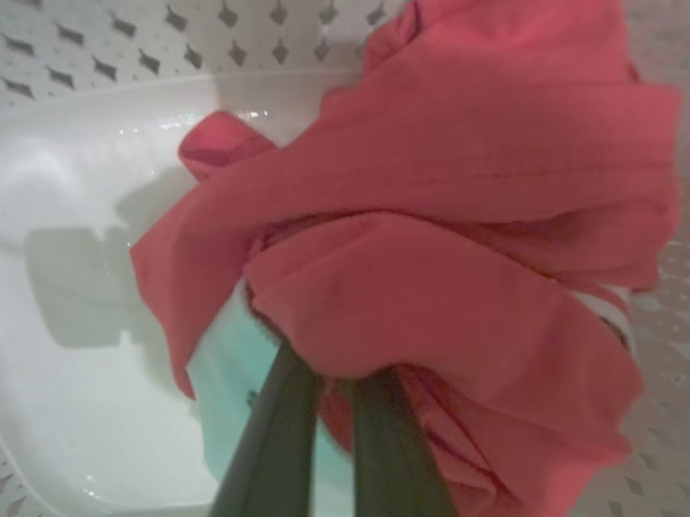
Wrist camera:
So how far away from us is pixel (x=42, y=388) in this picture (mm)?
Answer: ~150 millimetres
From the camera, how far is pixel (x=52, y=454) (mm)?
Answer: ~158 millimetres
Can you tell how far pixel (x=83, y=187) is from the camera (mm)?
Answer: ~129 millimetres
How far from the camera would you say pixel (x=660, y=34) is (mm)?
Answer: ~154 millimetres
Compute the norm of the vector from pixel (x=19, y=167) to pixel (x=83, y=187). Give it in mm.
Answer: ~20 millimetres
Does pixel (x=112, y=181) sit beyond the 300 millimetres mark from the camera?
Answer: no
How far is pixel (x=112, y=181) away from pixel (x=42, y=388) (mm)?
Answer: ~99 millimetres
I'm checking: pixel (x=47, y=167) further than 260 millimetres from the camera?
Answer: no
